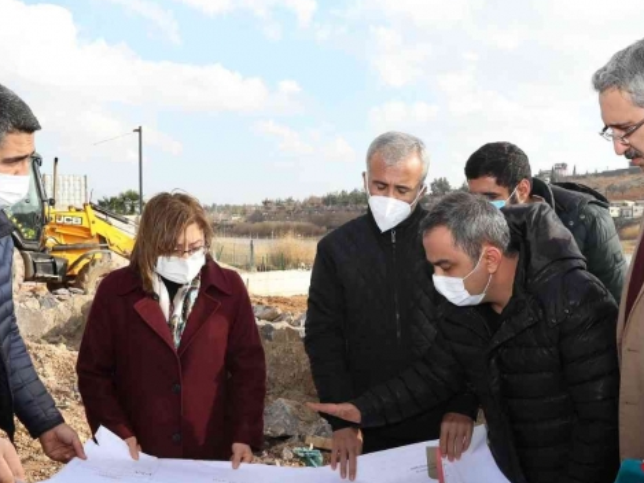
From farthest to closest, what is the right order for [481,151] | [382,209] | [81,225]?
[81,225] > [481,151] > [382,209]

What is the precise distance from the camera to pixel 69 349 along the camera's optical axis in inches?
432

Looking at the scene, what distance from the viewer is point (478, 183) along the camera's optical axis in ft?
14.0

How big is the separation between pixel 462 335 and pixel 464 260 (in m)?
0.41

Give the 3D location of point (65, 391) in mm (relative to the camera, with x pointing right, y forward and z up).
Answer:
(-2734, 8367, -1601)

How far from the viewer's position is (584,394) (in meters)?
2.45

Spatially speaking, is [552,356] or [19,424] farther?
[19,424]

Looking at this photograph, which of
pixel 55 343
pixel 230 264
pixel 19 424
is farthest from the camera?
pixel 230 264

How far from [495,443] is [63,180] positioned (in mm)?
41850

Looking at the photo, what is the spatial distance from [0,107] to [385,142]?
158 cm

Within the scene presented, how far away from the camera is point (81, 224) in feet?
58.9

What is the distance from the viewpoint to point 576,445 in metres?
2.43

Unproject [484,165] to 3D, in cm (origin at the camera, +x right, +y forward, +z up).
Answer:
(85, 426, 40)

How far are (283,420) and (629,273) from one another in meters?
5.34

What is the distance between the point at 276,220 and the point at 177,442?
52.3m

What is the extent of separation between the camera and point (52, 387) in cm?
846

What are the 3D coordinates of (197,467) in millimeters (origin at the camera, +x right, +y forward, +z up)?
(-407, 2574, -736)

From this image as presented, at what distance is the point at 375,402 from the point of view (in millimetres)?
2958

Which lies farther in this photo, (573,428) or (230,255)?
(230,255)

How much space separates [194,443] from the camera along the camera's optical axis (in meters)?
2.97

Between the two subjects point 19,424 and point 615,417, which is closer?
point 615,417

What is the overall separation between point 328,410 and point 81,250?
15.4 m

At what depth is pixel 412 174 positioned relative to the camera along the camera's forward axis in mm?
3387
